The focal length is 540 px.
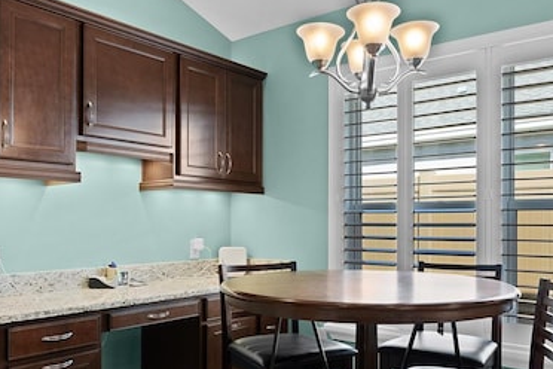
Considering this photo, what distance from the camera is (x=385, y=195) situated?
11.5 ft

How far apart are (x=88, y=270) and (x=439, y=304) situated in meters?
2.40

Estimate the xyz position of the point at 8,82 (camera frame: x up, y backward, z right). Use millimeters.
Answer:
(482, -2714, -1288)

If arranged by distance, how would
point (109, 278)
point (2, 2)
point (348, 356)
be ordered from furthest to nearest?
point (109, 278)
point (2, 2)
point (348, 356)

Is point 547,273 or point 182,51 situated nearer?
point 547,273

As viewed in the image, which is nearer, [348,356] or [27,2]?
[348,356]

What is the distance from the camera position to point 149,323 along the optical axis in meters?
2.91

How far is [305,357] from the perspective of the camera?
2.19 metres

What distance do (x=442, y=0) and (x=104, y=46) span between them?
2018 millimetres

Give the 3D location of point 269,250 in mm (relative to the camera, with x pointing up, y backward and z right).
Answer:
(-508, -4081, -48)

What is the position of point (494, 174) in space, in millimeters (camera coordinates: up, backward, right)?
(53, -3046, 1250)

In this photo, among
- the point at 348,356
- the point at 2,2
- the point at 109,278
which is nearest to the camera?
the point at 348,356

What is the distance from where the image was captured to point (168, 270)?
3.74 metres

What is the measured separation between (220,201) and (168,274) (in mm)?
786

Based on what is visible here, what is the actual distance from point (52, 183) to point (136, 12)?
4.28 feet

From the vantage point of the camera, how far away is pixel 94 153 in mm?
3412

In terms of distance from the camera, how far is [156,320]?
9.62 feet

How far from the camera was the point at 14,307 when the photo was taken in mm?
2541

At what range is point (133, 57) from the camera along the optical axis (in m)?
3.30

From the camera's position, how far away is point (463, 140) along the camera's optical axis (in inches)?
126

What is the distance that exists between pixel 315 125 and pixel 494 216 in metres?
1.42

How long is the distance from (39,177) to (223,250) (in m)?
1.50

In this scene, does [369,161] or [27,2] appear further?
[369,161]
